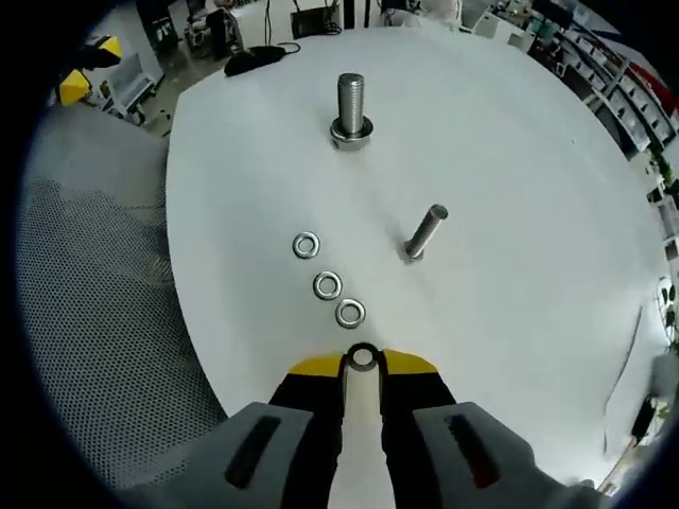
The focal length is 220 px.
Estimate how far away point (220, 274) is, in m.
0.151
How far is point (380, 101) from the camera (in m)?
0.207
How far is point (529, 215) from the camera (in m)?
0.162
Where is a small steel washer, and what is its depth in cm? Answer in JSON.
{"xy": [326, 275], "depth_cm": 14.9}
